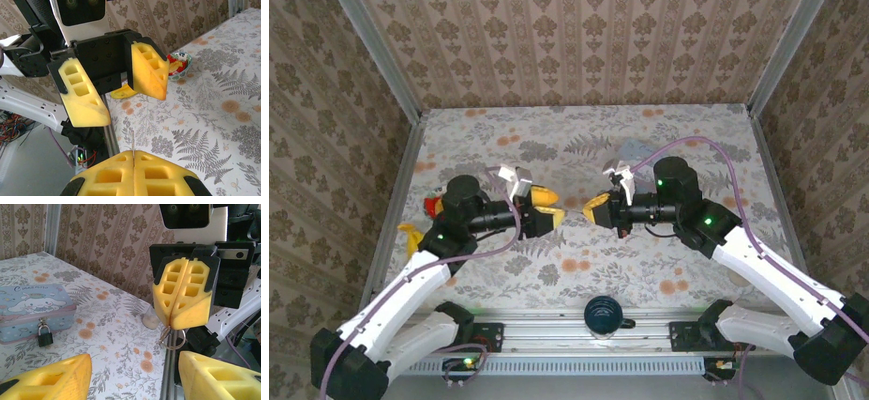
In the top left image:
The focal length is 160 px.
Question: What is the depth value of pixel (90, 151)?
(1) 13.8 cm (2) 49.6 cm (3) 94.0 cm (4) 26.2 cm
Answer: 2

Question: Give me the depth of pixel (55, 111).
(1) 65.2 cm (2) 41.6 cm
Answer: 2

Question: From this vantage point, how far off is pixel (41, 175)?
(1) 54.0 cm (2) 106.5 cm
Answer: 1

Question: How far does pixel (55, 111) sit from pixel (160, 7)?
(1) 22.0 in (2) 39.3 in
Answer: 1

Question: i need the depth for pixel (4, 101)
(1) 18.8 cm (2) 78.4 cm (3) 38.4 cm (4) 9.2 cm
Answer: 3

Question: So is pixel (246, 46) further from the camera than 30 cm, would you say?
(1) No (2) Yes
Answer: 2

